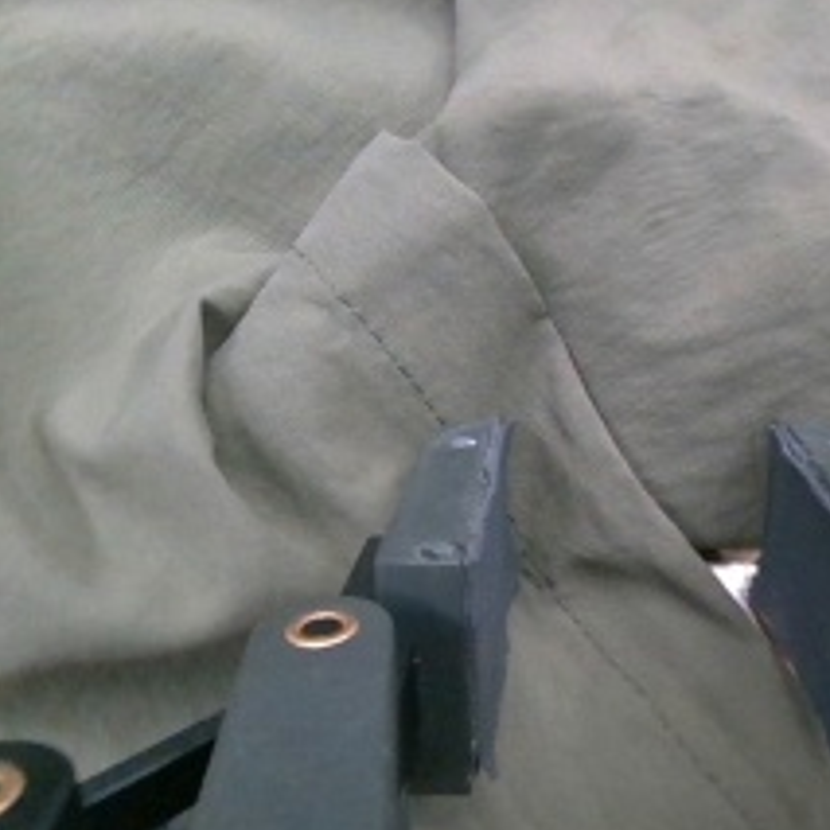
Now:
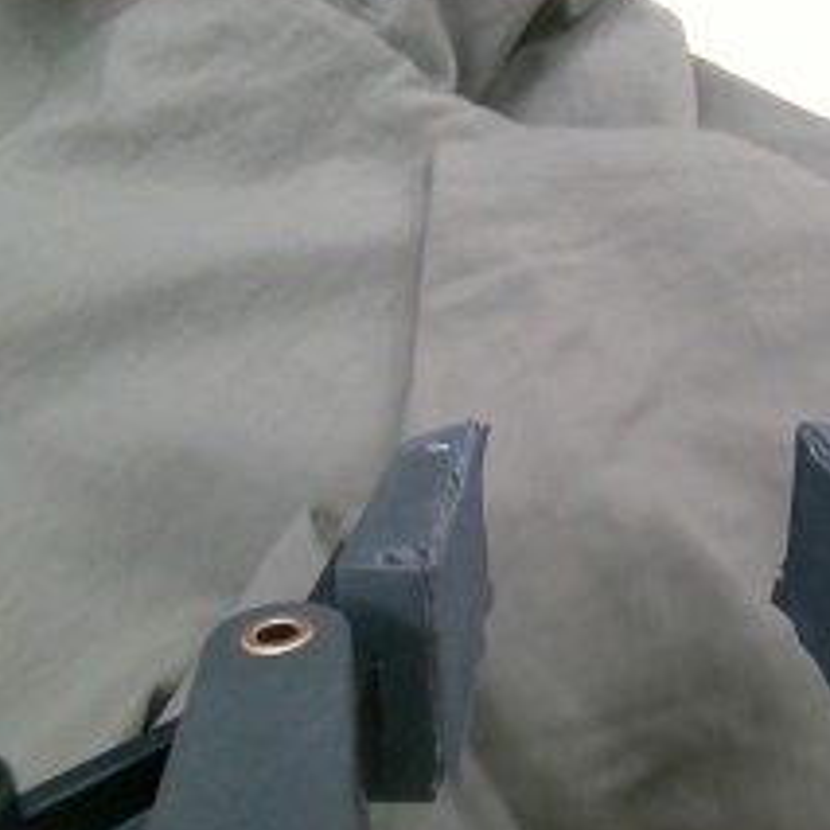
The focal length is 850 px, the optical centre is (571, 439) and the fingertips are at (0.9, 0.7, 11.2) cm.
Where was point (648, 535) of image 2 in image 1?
[698, 106]
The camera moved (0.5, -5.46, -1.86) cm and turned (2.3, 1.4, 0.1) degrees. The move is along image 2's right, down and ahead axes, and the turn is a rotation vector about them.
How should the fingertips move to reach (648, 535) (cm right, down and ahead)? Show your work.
Same point in image 1: (698, 106)
Lens distortion: small
Without the rotation = (698, 106) rotated by (-2.3, -1.4, -0.1) degrees = (675, 146)
Parallax in y = 146 − 535 = -389 px
Pixels from centre = 146 − 439 = -293 px
Depth = (focal length × move down − pixels from centre × move ahead) / parallax = (850 × (-5.46) − (-293) × (-1.86)) / (-389) = (-4641 − 544.98) / (-389) = -5185.98 / (-389) = 13.3 cm
Right of the camera = (x − centre x) × depth / focal length = (648 − 571) × 13.3 / 850 = 1.2 cm
Down from the camera = (y − centre y) × depth / focal length = (535 − 439) × 13.3 / 850 = 1.5 cm
Offset = (right, down, depth) − fingertips = (1.2, 1.5, 13.3) − (0.9, 0.7, 11.2) = (0.3, 0.8, 2.1) cm
Would closing now pinch that exact spot? no
